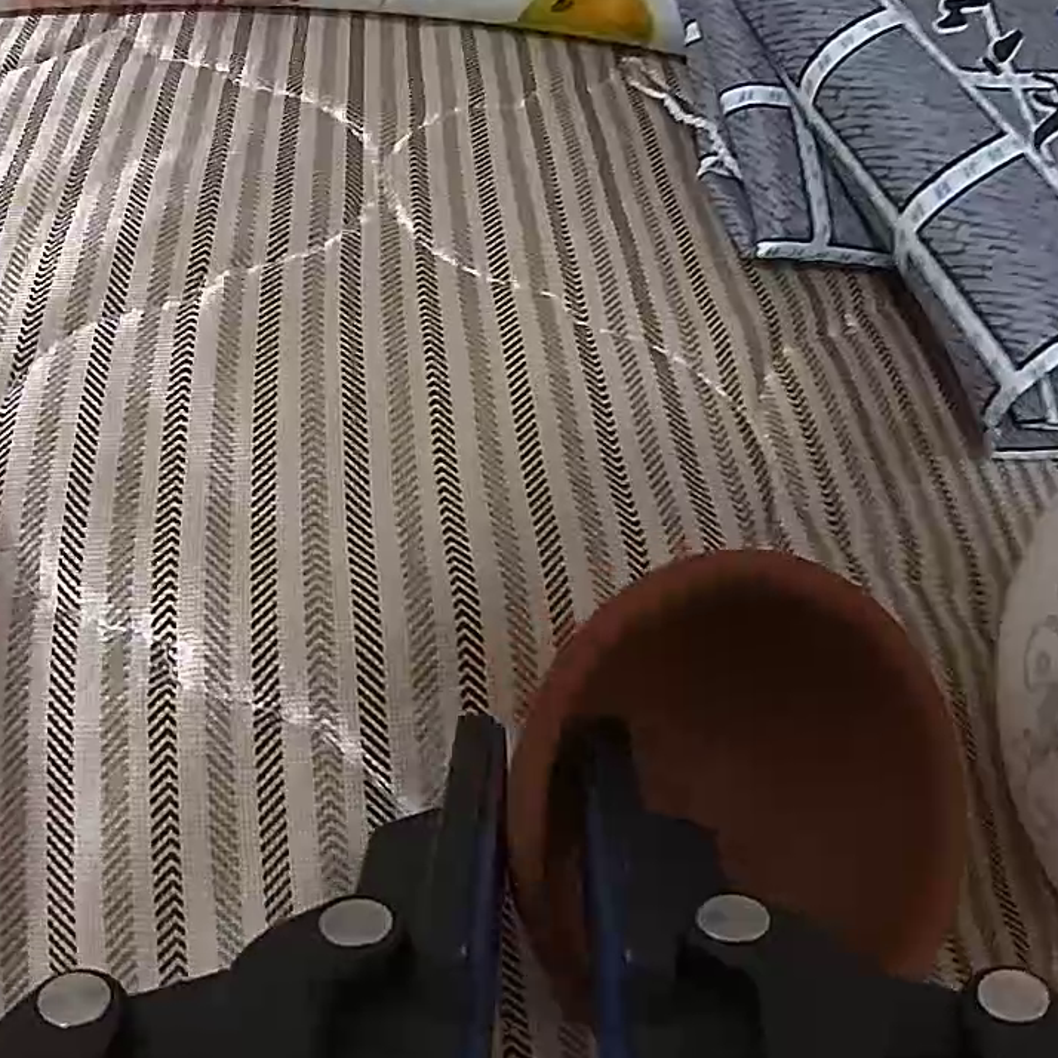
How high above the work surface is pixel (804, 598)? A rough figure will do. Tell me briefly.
Measured up from the work surface, pixel (804, 598) is at 0.04 meters.
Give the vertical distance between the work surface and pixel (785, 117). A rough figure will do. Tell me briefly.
Measured up from the work surface, pixel (785, 117) is at 0.03 meters.
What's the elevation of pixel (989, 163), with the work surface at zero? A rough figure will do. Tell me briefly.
Pixel (989, 163) is 0.06 meters above the work surface.
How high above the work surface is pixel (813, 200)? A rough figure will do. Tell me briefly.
Measured up from the work surface, pixel (813, 200) is at 0.02 meters.
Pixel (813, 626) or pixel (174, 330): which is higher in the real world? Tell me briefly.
The one that's higher is pixel (813, 626).
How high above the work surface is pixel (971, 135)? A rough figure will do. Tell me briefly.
Measured up from the work surface, pixel (971, 135) is at 0.06 meters.
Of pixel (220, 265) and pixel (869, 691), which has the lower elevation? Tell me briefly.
The one that's lower is pixel (220, 265).
